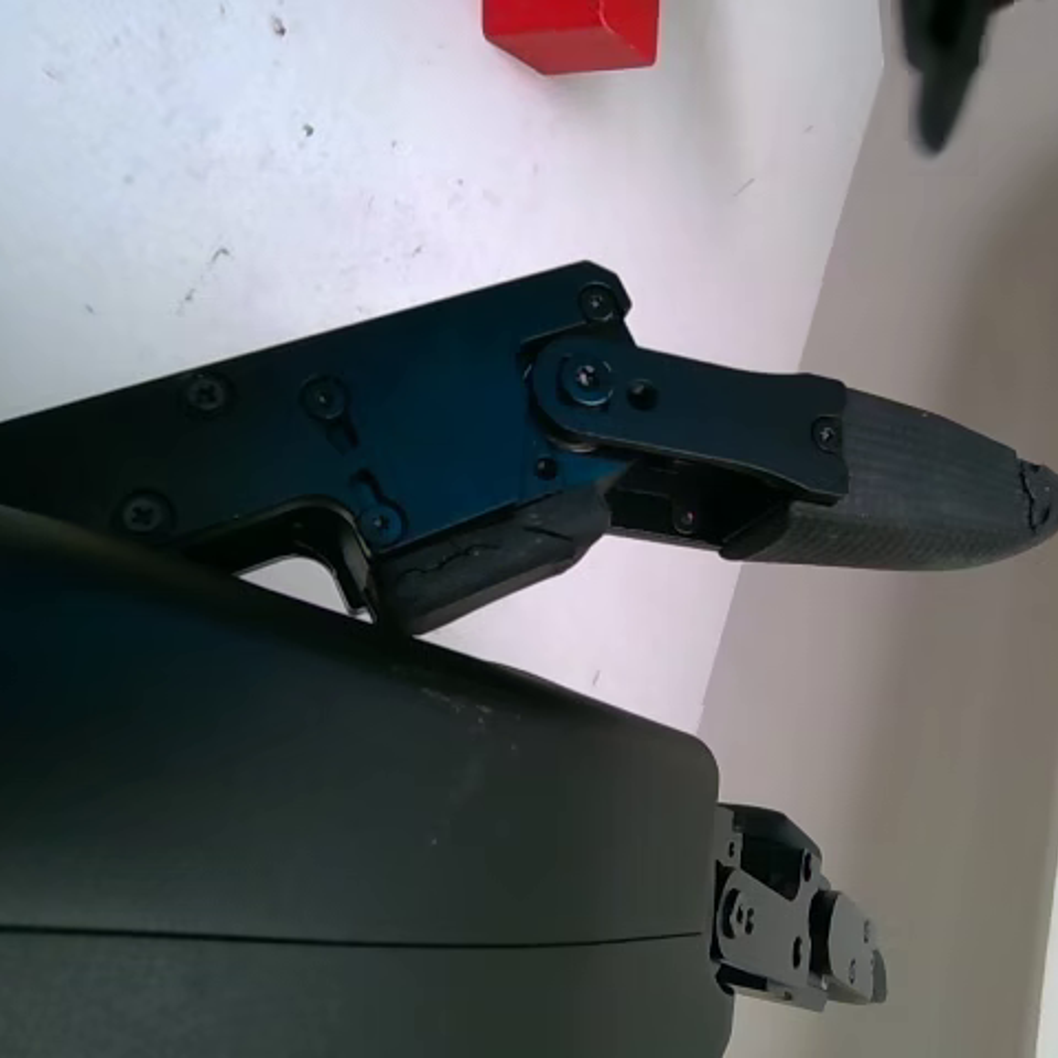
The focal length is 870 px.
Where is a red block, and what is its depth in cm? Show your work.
Pixel: (576, 34)
Edges: (486, 37), (657, 37)
Span in the image = 657 - 486 = 171 px
Real span ≈ 6.5 cm
Depth = focal length · real span / span in the image = 870 · 6.5 / 171 = 33.1 cm
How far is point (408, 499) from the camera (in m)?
0.079
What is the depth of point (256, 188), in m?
0.242
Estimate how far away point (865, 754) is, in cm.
74.0
